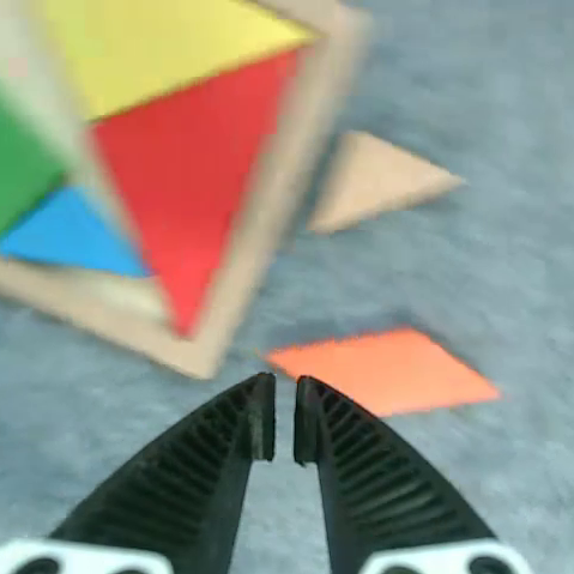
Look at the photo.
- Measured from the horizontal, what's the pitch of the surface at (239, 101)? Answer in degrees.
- 1 degree
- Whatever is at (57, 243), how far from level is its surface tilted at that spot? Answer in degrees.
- 2 degrees
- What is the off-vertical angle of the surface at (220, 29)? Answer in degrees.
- 89 degrees
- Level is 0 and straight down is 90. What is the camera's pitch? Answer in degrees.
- 79 degrees
